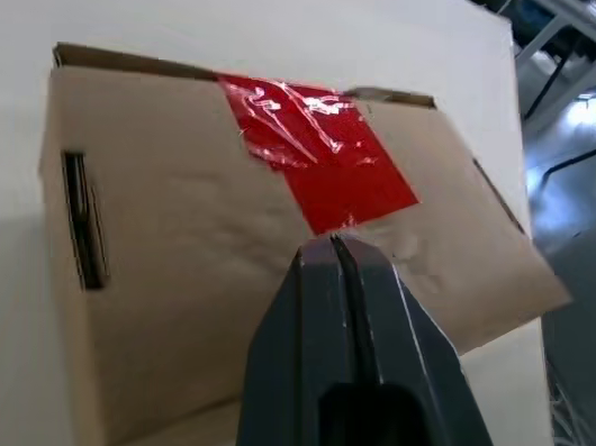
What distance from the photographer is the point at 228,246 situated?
104 mm

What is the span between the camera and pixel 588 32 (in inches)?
42.96

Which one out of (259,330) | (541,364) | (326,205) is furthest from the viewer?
(541,364)

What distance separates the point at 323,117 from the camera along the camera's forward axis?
14.8 cm

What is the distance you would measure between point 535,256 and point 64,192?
0.145 meters

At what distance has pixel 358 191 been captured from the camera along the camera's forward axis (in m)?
0.132

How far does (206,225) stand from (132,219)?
0.054 feet

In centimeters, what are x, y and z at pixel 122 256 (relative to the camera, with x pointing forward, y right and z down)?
(9.1, -3.6, 0.7)

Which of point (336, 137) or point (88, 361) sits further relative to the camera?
point (336, 137)

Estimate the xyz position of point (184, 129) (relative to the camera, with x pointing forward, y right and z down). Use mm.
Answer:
(118, -30, -25)

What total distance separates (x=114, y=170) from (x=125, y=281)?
0.028 metres

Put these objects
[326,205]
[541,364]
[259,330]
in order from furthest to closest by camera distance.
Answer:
[541,364], [326,205], [259,330]

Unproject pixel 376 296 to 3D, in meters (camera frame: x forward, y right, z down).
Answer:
(0.069, 0.012, 0.011)

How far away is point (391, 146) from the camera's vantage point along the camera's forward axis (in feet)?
0.504

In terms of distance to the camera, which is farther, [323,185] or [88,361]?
[323,185]

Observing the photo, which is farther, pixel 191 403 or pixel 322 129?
pixel 322 129

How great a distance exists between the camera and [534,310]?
0.450ft

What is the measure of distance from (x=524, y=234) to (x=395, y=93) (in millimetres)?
75

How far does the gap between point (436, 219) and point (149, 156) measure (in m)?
0.088

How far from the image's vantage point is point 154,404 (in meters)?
0.077

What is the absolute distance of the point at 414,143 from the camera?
0.530 ft

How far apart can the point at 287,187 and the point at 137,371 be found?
6.1 centimetres

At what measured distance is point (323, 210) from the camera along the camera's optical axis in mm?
121
